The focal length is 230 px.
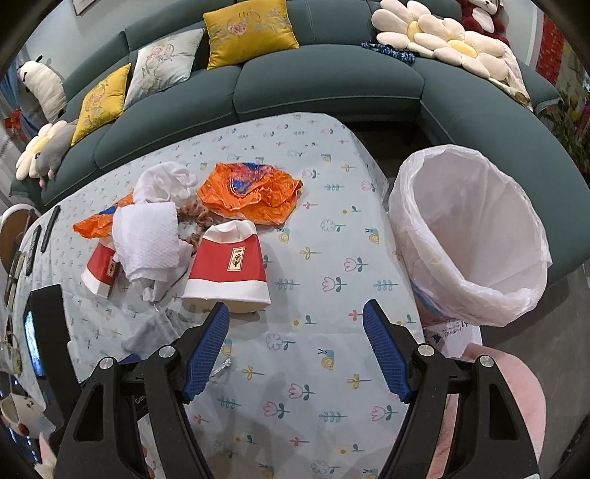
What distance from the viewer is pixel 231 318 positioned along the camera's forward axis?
0.707 ft

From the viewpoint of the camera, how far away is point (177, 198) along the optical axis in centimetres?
27.9

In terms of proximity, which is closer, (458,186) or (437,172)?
(437,172)

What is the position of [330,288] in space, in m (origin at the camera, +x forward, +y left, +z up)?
(0.219, -0.033, -0.040)

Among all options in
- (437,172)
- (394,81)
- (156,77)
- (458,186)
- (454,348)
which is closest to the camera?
(437,172)

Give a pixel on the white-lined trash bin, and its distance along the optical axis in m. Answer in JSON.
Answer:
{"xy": [468, 236], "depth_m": 0.352}

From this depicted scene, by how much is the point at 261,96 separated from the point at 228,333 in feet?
2.365

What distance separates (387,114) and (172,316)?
2.992ft

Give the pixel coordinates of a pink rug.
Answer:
[516, 398]

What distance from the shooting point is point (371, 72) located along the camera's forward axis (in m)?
0.590

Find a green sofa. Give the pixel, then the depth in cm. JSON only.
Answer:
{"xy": [325, 85], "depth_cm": 61.1}

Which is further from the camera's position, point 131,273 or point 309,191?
point 309,191

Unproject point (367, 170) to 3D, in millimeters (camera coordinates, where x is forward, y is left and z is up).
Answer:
(292, -98, 107)

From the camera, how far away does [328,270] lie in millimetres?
228

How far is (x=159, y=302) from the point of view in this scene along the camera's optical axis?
23.1 centimetres

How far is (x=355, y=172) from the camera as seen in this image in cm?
28.5

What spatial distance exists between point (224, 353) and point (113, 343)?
6.73 inches

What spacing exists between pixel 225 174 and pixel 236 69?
0.814 metres

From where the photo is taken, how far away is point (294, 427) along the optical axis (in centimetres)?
15.9

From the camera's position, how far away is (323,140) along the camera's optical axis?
32.6cm
